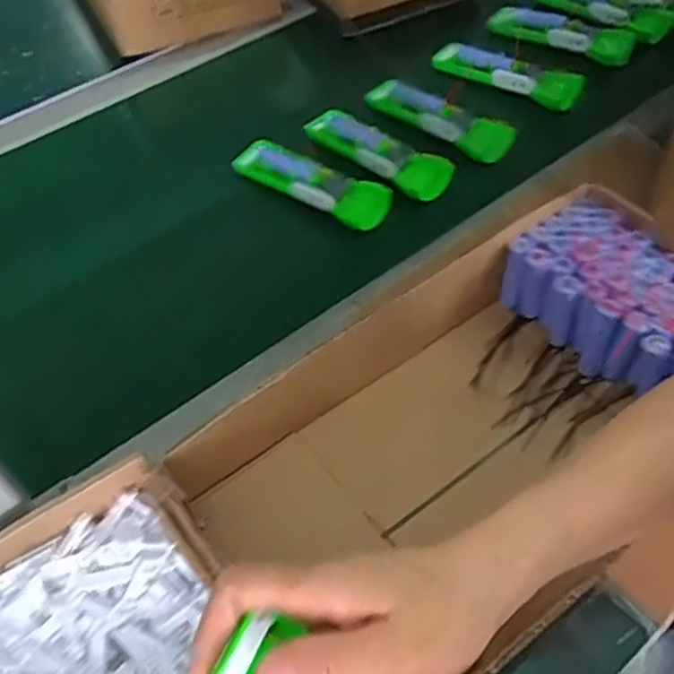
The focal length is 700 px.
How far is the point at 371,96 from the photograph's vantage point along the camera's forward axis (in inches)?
29.61

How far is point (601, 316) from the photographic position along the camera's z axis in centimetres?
49.9

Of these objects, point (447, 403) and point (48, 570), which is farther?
point (447, 403)

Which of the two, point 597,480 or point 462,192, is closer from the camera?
point 597,480

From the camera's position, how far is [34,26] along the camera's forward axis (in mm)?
845

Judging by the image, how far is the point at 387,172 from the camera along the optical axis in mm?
671

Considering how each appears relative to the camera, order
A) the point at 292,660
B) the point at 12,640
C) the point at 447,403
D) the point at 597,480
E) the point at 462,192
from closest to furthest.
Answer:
the point at 292,660
the point at 597,480
the point at 12,640
the point at 447,403
the point at 462,192

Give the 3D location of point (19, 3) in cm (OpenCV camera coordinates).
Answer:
(-39.3, -41.3, 87.0)

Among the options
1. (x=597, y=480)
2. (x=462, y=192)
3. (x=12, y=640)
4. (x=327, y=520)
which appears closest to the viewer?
(x=597, y=480)

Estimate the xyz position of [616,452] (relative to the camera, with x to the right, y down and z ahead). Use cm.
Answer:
(13.9, 5.7, 35.1)

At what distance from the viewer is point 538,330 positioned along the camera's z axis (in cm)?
56.7

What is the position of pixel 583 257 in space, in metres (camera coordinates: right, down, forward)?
(0.186, -0.060, 0.530)

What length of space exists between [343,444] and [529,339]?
17.9 cm

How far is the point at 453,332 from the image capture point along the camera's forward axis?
566 mm

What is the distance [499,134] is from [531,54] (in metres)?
0.152

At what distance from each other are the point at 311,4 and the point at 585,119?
1.161 ft

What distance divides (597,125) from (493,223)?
1.028 ft

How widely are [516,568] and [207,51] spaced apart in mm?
694

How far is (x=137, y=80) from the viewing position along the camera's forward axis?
0.788 m

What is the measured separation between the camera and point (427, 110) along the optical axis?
0.710 metres

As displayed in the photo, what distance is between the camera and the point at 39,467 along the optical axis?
815 mm

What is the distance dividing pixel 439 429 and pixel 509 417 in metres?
0.055

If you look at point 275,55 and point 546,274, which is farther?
point 275,55
